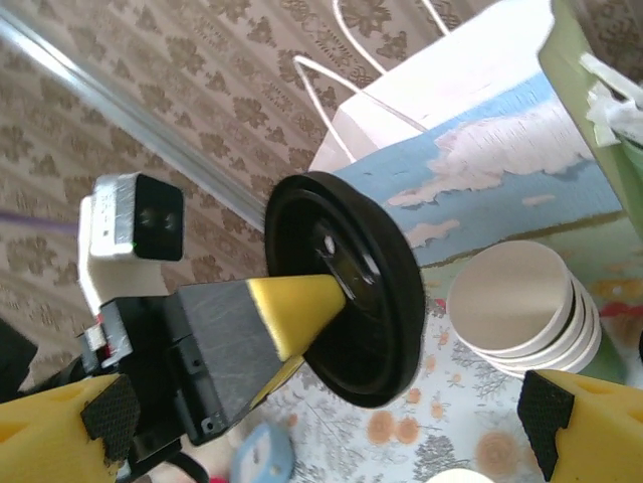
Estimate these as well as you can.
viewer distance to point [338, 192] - 13 centimeters
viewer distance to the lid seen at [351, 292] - 16 centimeters
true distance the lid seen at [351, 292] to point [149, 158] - 76 centimeters
